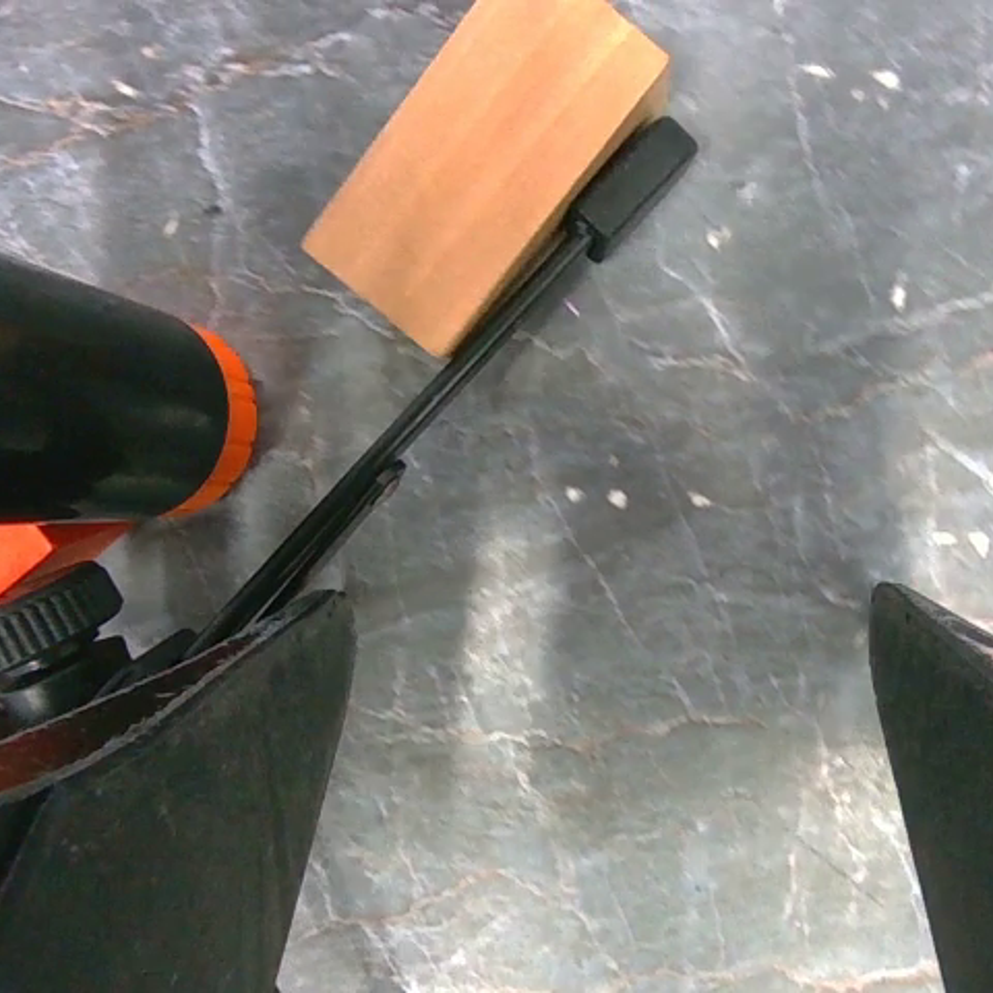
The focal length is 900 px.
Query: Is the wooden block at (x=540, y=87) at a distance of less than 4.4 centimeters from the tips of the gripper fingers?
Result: no
